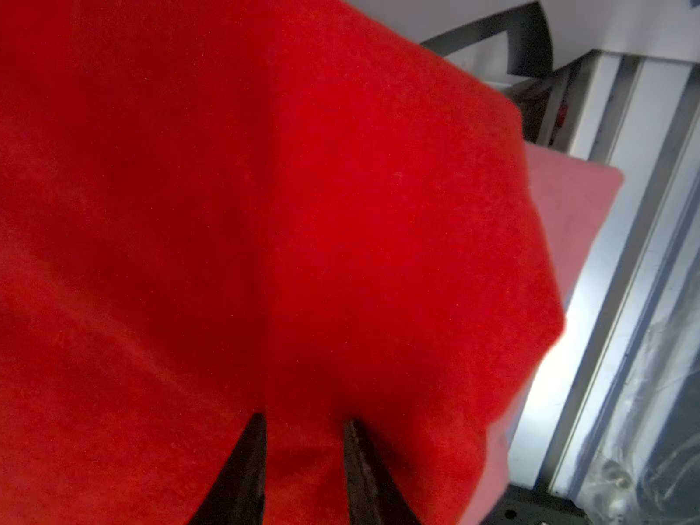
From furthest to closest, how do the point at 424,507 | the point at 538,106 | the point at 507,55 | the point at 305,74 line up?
the point at 538,106
the point at 507,55
the point at 424,507
the point at 305,74

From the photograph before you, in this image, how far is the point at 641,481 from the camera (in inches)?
7.40

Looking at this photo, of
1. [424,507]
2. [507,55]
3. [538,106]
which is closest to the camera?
[424,507]

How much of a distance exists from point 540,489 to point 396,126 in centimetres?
21.7

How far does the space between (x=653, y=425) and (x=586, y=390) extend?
3.7 cm

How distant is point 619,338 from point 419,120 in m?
0.168

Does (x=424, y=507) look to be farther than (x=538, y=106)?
No

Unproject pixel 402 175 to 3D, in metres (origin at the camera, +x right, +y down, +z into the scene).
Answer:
(0.015, -0.024, 0.090)

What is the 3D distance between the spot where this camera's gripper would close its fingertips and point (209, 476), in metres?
0.057

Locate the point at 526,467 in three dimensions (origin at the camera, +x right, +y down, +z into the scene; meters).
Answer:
(0.102, 0.113, 0.189)

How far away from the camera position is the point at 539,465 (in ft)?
0.622

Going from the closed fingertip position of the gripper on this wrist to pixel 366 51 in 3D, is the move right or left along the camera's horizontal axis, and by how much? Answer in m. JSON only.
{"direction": "right", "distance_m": 0.019}

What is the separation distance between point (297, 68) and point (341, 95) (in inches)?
0.56

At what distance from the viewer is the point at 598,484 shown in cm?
18.9

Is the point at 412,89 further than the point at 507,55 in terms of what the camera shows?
No

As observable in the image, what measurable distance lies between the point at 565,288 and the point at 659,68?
0.110 meters

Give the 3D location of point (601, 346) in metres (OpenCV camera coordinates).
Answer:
(0.133, 0.042, 0.178)

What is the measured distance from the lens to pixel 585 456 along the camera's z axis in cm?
18.7

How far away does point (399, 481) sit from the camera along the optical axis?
10.6 centimetres

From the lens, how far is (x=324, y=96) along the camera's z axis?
3.27 inches

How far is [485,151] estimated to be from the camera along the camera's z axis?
0.309ft

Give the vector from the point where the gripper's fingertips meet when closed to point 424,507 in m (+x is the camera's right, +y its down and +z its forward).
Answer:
(0.040, 0.028, 0.013)

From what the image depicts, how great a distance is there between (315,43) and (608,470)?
250 millimetres

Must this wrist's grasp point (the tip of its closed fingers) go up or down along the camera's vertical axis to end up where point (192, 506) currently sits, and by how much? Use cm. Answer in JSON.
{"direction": "down", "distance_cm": 4.4}

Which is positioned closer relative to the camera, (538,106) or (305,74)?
(305,74)

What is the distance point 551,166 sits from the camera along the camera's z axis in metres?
0.120

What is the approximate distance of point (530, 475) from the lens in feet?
0.624
